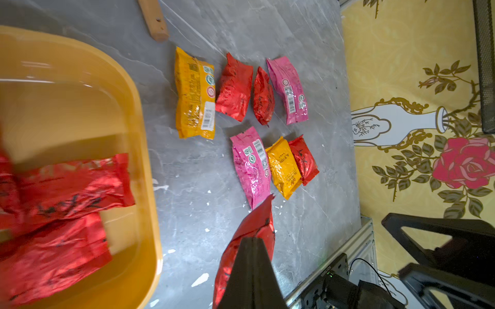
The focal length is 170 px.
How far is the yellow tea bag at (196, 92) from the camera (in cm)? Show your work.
Physical size: about 5.1 cm
Opposite edges: (178, 93), (215, 92)
Size in the image = sqrt((215 - 178)^2 + (93 - 92)^2) = 37 px
Depth = focal length * physical size / size in the image = 170 * 5.1 / 37 = 23.4 cm
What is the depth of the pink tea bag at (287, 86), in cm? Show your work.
Physical size: about 13.6 cm
Opposite edges: (278, 58), (299, 121)
Size in the image = sqrt((299 - 278)^2 + (121 - 58)^2) = 66 px
Depth = focal length * physical size / size in the image = 170 * 13.6 / 66 = 35.0 cm
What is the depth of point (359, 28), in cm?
58.3
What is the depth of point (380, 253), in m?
0.63
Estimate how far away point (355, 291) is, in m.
0.39
